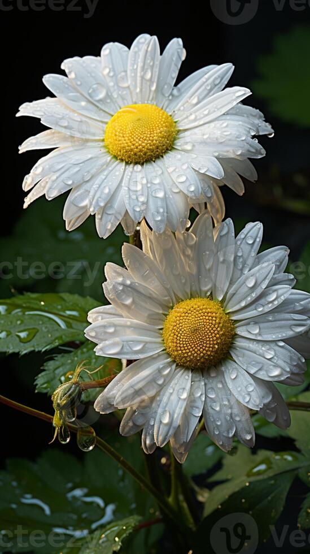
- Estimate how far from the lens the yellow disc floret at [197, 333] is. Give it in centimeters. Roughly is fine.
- 24 centimetres
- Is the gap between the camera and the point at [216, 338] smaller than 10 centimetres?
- nope
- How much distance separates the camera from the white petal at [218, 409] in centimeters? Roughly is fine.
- 23 centimetres
